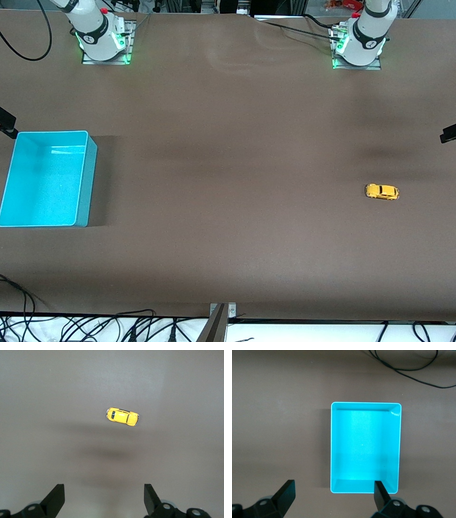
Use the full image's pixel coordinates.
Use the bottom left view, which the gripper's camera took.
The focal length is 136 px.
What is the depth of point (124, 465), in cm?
53.2
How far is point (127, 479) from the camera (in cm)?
54.6
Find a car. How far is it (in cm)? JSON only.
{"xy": [122, 416], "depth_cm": 45.0}
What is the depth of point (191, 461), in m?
0.526
